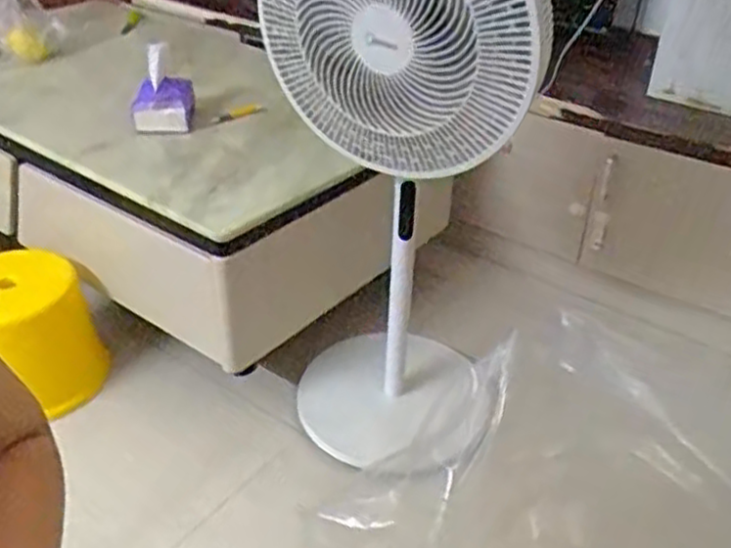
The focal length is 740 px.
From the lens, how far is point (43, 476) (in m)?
0.380

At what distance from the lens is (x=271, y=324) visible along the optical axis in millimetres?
1469

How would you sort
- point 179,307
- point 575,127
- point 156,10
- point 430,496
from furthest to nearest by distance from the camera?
1. point 156,10
2. point 575,127
3. point 179,307
4. point 430,496

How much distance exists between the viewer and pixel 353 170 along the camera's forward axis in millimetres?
1400

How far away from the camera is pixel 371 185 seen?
1390mm

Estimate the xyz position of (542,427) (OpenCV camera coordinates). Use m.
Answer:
(0.202, 0.174, 0.846)

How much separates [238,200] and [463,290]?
84.2 cm

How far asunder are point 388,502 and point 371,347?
675mm

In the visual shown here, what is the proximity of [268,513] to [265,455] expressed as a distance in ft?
0.455

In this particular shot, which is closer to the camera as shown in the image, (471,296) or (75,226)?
(75,226)

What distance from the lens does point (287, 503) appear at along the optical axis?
130.0 centimetres

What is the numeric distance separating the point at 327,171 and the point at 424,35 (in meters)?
0.614

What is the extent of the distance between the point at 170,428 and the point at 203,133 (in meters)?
0.576

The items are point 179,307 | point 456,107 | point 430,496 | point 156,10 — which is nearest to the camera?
point 430,496

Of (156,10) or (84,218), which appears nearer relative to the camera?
(84,218)

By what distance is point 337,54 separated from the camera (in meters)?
0.932

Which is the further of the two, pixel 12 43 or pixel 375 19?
pixel 12 43

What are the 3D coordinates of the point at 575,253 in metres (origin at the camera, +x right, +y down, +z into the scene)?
(0.493, -0.047, 1.743)

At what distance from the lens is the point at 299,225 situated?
4.730ft

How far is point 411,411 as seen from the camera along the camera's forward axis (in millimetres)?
1428

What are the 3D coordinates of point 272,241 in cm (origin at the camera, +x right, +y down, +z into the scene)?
(-18.2, -6.4, 145.7)

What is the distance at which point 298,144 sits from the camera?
57.77 inches

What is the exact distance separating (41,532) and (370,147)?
0.730m
